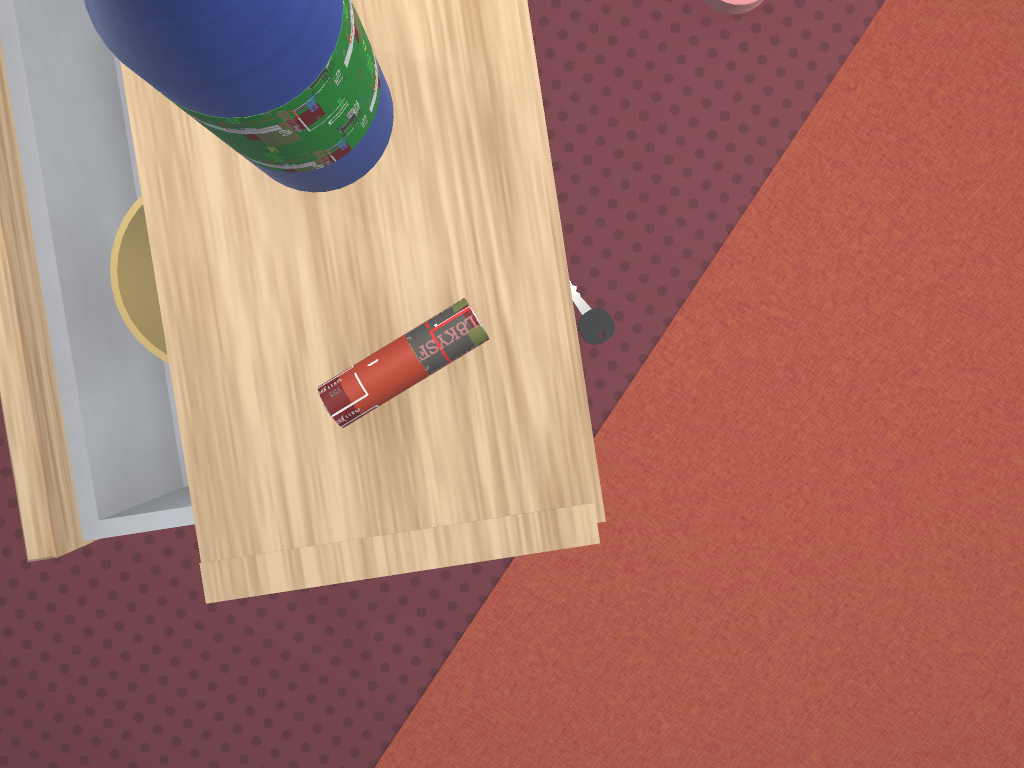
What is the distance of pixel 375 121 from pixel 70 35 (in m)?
0.227

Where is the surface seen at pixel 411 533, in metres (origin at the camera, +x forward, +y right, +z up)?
(0.377, -0.039, -0.058)

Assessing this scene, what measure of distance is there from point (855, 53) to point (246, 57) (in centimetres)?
147.5

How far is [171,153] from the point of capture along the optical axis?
0.374 meters

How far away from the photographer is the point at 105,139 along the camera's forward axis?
0.496 m

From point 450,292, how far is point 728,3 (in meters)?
0.425

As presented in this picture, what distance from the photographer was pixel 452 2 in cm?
37.3

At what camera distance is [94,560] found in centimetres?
71.1

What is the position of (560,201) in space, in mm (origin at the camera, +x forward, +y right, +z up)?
(706, 35, 132)

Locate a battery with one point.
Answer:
[402,363]

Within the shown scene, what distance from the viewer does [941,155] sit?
1.510m

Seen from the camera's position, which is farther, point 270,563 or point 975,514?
point 975,514

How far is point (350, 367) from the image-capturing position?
365mm

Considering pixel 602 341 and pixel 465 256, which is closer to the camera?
pixel 465 256

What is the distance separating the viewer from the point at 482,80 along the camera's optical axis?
0.374 m

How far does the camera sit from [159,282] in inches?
14.77

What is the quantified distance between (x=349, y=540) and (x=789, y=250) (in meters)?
1.267
